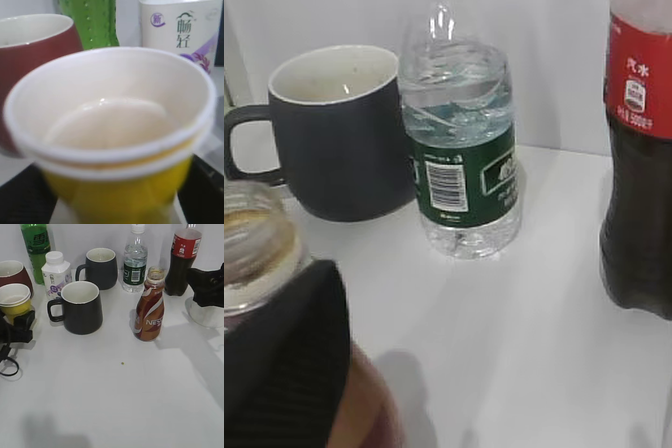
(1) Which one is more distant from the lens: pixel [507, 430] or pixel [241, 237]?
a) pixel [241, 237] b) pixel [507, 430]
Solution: b)
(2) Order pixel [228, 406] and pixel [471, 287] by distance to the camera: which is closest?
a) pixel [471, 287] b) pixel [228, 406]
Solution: b)
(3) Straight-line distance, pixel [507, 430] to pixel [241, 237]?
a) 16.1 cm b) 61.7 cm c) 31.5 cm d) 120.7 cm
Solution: a)
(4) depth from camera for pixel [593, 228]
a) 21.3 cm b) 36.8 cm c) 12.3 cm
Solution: b)
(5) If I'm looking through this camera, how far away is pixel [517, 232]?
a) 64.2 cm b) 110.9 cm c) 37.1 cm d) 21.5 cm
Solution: c)
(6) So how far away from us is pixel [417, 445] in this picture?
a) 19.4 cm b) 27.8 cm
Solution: b)
